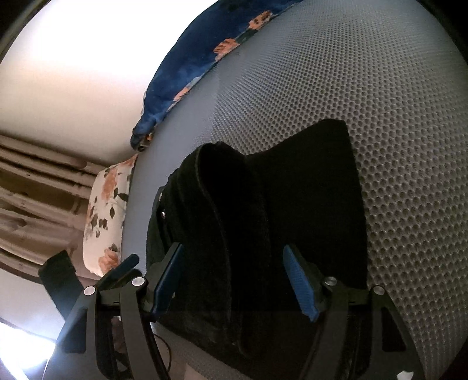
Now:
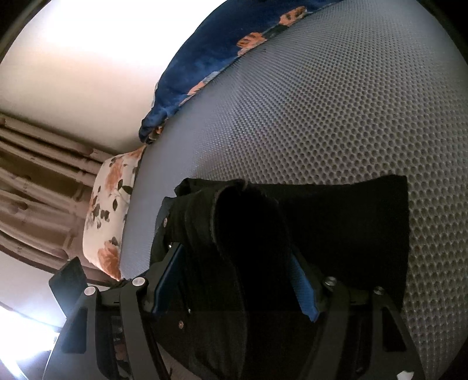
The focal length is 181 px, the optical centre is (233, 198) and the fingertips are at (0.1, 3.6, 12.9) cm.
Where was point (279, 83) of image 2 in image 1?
[251, 84]
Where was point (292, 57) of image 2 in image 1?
[260, 58]
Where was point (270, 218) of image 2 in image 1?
[245, 180]
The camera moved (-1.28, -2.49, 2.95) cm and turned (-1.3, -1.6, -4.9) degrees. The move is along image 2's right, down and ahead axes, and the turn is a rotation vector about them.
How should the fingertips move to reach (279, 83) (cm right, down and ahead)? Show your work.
In image 1: (251, 84)
Lens distortion: too large to triangulate
Depth ~ 18.5 cm
Right of the camera ~ 5.7 cm
Down from the camera ~ -14.2 cm
Offset = (right, down, depth) - fingertips = (5.7, -14.2, 18.5) - (0.1, 3.6, 12.9) = (5.6, -17.8, 5.6) cm
Would the fingertips close on that exact spot? no
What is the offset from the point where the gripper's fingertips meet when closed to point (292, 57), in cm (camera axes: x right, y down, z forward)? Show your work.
In image 1: (260, 58)
Lens distortion: too large to triangulate
Depth ~ 17.6 cm
Right of the camera ~ 7.9 cm
Down from the camera ~ -18.8 cm
Offset = (right, down, depth) - fingertips = (7.9, -18.8, 17.6) - (0.1, 3.6, 12.9) = (7.8, -22.4, 4.7) cm
Would the fingertips close on that exact spot? no
